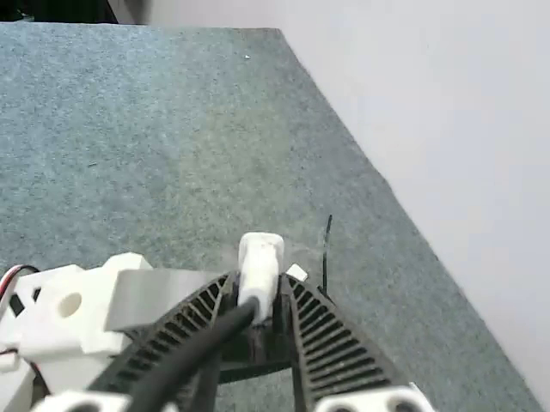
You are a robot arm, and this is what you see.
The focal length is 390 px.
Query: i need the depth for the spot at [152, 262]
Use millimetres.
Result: That's 405 millimetres.
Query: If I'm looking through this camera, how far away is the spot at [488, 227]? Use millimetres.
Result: About 492 millimetres from the camera.
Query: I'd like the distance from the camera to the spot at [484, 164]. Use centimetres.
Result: 48 centimetres, roughly.
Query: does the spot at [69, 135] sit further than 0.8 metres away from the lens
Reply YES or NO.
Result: NO
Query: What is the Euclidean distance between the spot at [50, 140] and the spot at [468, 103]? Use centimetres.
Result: My estimate is 50 centimetres.
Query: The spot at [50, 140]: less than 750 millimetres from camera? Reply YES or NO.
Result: YES
